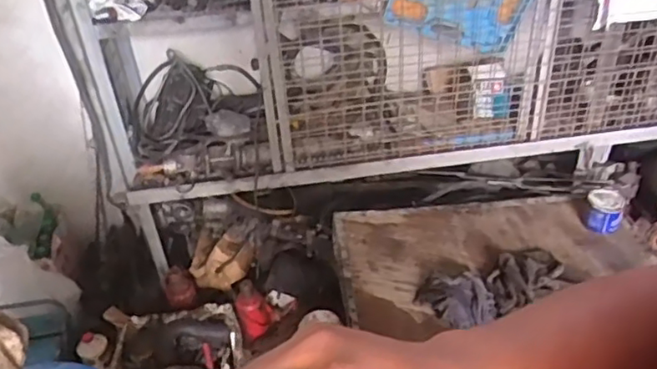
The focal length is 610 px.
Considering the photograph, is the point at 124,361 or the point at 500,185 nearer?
the point at 124,361

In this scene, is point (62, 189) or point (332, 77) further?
point (62, 189)

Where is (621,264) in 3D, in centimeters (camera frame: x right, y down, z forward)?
(81.2, 22.1, 166.0)

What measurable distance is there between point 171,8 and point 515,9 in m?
0.969

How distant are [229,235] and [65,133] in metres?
0.648

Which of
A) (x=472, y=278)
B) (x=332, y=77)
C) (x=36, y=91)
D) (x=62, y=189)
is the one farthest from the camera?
(x=62, y=189)

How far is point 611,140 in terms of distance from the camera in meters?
2.017

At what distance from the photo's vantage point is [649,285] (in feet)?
1.403

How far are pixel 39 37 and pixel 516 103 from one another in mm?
1463

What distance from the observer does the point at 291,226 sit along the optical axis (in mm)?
2088

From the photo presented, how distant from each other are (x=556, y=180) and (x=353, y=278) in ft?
2.875

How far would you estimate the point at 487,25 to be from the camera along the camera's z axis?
1756mm

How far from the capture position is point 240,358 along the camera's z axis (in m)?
1.728

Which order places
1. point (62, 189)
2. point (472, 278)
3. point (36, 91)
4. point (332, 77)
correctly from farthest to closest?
point (62, 189) → point (36, 91) → point (332, 77) → point (472, 278)

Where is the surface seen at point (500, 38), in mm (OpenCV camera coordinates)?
(509, -431, 1780)

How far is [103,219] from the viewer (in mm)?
2132

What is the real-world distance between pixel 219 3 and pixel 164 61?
0.446 m

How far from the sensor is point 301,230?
6.790 feet

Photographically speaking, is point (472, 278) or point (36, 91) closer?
point (472, 278)

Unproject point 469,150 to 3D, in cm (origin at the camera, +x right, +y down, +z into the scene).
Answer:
(44.1, -10.6, 188.5)

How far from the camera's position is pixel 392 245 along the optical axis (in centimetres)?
171.1

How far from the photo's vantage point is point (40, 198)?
7.115 ft

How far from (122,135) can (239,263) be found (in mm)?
568
